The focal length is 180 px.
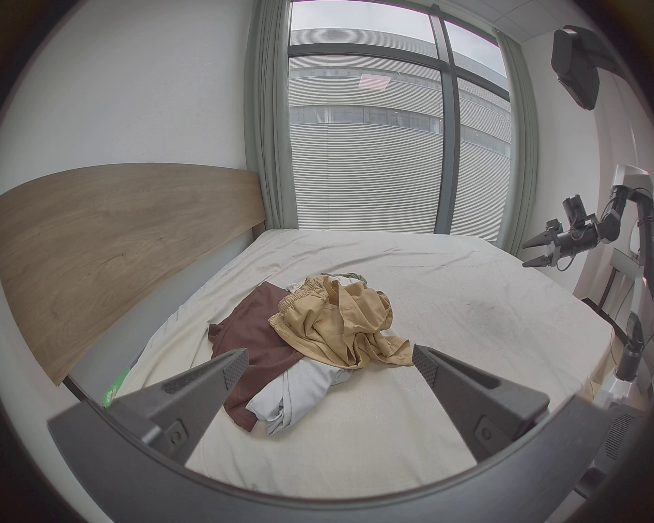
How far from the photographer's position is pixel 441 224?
4.778 ft

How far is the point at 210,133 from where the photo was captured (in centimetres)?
70.3

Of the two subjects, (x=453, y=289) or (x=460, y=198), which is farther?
(x=460, y=198)

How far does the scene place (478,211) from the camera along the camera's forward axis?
1367 millimetres

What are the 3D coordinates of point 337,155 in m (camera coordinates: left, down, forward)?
(-0.086, -0.881, 1.325)

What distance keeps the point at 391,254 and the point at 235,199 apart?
3.108 ft

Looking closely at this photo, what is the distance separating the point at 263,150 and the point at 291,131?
32.5cm

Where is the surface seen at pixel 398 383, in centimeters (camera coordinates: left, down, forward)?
(-14.8, 25.3, 30.5)

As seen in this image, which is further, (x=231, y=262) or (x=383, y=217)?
(x=383, y=217)

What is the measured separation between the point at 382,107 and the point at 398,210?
92.3 cm

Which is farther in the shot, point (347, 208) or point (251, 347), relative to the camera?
point (347, 208)

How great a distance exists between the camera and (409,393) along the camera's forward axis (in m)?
0.280

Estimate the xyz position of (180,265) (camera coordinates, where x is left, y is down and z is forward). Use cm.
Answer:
(53.2, 1.3, 52.5)

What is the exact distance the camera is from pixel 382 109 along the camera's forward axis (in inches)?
45.81

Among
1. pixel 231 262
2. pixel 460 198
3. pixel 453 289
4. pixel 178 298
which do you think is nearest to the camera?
pixel 178 298

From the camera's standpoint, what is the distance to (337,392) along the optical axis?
0.296 meters

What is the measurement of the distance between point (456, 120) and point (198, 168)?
6.174 feet

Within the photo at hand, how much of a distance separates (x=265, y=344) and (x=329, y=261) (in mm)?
547

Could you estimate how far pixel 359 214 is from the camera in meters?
1.496

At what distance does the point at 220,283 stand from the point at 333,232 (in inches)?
36.01

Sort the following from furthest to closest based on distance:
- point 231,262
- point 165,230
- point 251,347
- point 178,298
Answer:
point 231,262, point 178,298, point 165,230, point 251,347

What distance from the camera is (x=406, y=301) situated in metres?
0.562

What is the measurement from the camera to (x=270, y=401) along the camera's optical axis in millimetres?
225
